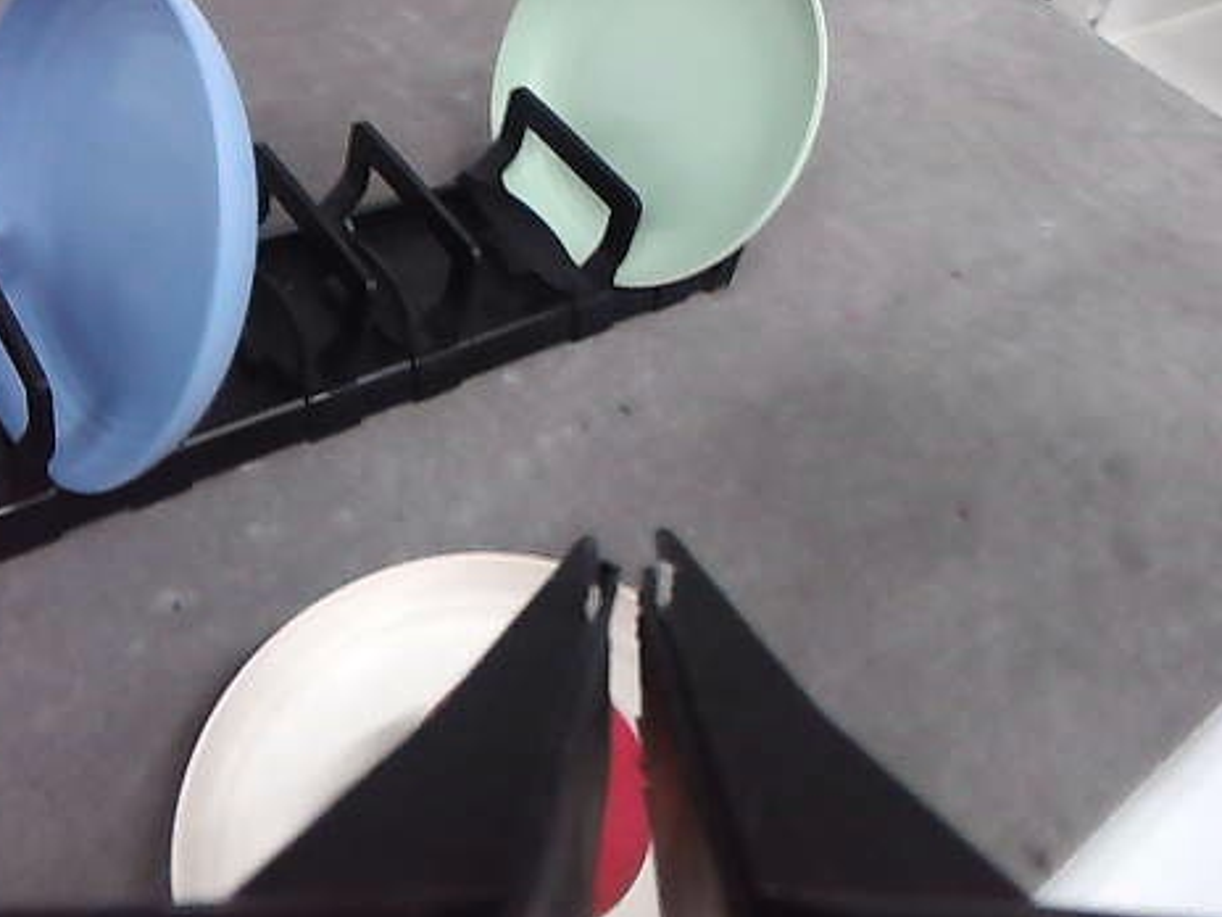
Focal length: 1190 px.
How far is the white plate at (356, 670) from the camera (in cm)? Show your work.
Actual size ≈ 14.2 cm
Edge pixels: (172, 838), (484, 554)
Size in pixels = √((484 − 172)² + (838 − 554)²) = 422 px
Distance from the camera = focal length × actual size ÷ size in pixels = 1190 × 14.2 ÷ 422 = 40.0 cm
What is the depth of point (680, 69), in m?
0.61
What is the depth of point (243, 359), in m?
0.53
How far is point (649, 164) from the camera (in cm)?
61.5
